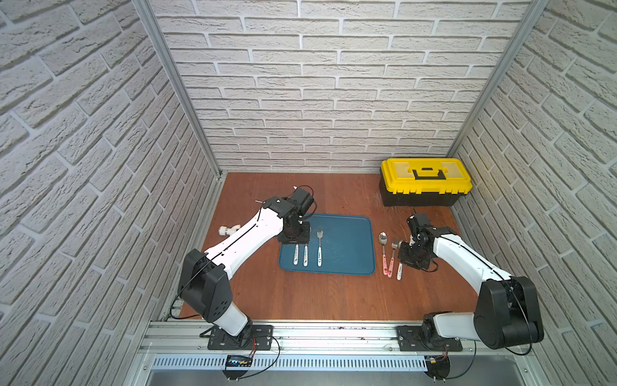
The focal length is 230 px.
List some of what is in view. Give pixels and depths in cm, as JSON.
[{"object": "white handle fork black print", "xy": [319, 233], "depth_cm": 99.6}, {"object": "teal plastic tray", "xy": [347, 241], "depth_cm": 97.8}, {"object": "aluminium front rail frame", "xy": [294, 348], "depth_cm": 74.5}, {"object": "yellow and black toolbox", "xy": [403, 182], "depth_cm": 97.7}]
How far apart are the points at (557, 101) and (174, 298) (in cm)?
105.8
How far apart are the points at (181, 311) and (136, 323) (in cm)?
12.7
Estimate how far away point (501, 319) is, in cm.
42.3
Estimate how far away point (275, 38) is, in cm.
78.3
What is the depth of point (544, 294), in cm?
69.2
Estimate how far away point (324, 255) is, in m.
0.93
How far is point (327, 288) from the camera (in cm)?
86.1
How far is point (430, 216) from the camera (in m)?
1.06
